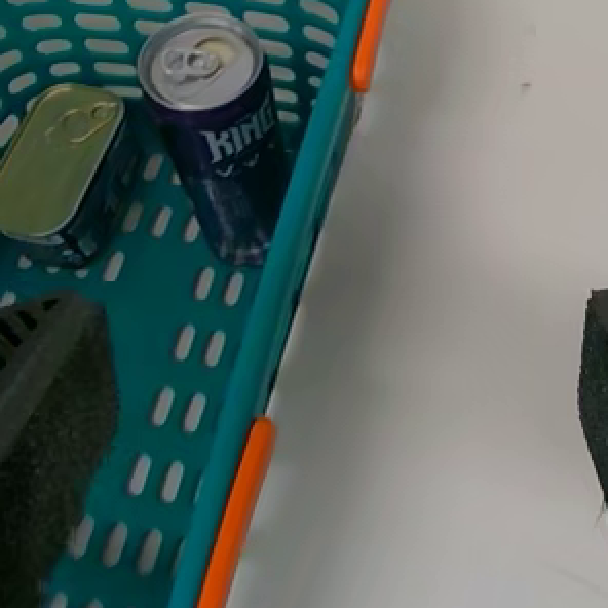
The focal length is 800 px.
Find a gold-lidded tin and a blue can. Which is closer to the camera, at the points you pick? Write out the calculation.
Gold-lidded tin: at (58, 187), depth: about 44.5 cm
Blue can: at (204, 72), depth: about 34.7 cm
Comparison: 34.7 < 44.5
Answer: blue can
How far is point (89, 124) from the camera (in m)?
0.47
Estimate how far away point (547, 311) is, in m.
0.31
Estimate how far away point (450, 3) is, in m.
0.39
